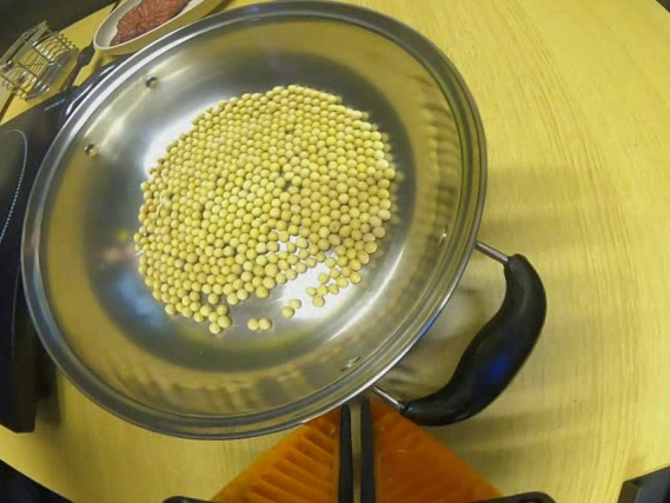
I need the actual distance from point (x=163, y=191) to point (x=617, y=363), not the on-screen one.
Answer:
Close to 11.9 inches.
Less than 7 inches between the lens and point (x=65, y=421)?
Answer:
no
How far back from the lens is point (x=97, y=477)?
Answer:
About 8.0 inches from the camera.
